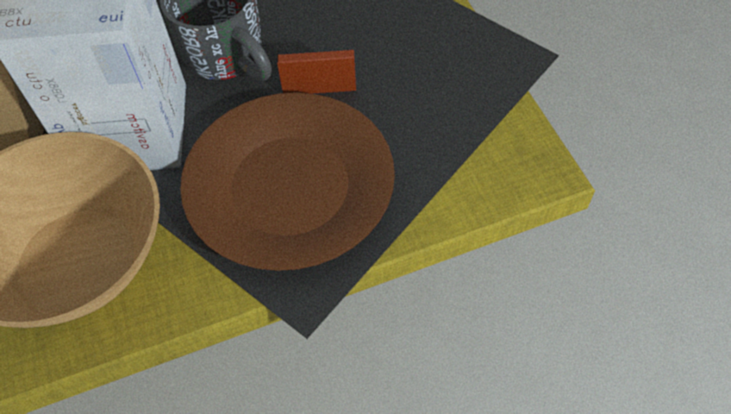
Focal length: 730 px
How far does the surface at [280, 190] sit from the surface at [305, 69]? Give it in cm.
10
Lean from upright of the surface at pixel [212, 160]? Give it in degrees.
71
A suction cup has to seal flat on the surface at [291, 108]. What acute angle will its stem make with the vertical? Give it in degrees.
19
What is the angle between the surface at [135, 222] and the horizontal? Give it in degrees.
58
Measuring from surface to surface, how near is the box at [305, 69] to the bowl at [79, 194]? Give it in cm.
13
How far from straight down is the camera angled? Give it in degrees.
32
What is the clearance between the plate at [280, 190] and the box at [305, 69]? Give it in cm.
1
